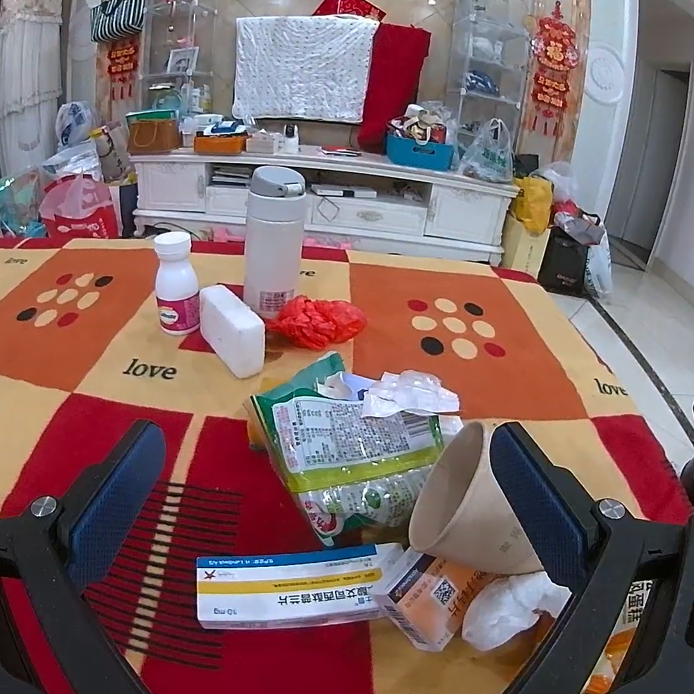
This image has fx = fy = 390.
Operator: I want the one farther from the camera, the green-and-white snack bag at (359, 450) or the long blue-and-yellow medicine box at (283, 593).
Robot: the green-and-white snack bag
Operator: What is the distance between the camera and the white block? Answer in millimeters.
Robot: 335 mm
Operator: Which of the crumpled red plastic bag at (318, 321) or the brown paper cup is the shorter distance from the camera?
Robot: the brown paper cup
Operator: Need depth of the pink label from the camera. Answer in millimeters.
Robot: 398 mm
Operator: Hey, how wide's the crumpled red plastic bag at (318, 321)? Answer in millimeters.
Robot: 52 mm
Operator: Which one is less deep in the scene, the small orange-and-white box at (432, 599) or the white flask?
Robot: the small orange-and-white box
